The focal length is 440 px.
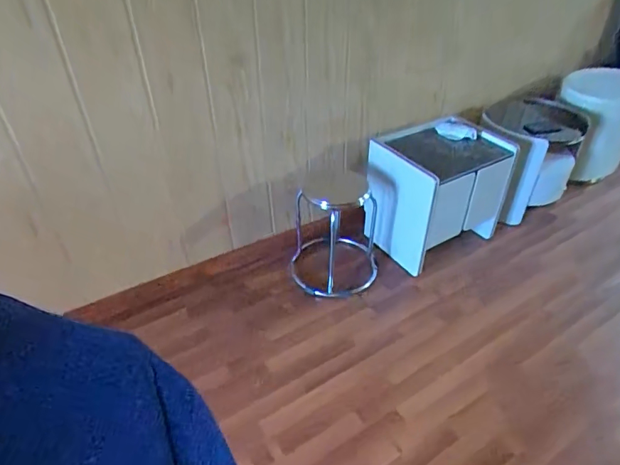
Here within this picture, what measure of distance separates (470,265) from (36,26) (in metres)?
1.71

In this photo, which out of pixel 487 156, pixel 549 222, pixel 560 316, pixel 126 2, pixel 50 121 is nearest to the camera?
pixel 126 2

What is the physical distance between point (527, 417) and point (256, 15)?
1.40 meters

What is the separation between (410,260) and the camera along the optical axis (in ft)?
6.03

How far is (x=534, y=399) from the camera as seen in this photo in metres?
1.38

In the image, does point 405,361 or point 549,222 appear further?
point 549,222

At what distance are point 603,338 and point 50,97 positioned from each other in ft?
6.63

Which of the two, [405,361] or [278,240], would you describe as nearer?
[405,361]

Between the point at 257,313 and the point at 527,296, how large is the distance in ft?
3.44

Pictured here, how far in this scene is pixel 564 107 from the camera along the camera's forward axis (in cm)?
198.0

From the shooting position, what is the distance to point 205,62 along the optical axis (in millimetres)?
1383

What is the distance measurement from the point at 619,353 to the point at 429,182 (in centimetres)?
92.4

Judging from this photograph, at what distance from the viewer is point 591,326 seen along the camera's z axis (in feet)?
5.23

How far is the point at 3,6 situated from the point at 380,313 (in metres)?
1.52

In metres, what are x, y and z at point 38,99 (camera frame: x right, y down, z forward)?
(-0.799, -0.392, 1.360)

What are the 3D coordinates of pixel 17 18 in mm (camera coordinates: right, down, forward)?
(-773, -568, 1223)

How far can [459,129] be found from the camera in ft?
6.02

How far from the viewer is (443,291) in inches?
68.45

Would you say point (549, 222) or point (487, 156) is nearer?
point (487, 156)

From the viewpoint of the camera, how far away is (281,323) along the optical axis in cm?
176.9

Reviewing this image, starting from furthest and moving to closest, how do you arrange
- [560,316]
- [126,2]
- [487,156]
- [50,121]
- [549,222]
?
[549,222] > [487,156] > [560,316] > [50,121] > [126,2]

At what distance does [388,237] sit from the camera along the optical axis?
1855mm

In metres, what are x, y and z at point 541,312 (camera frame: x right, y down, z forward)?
(0.859, 0.297, 1.596)
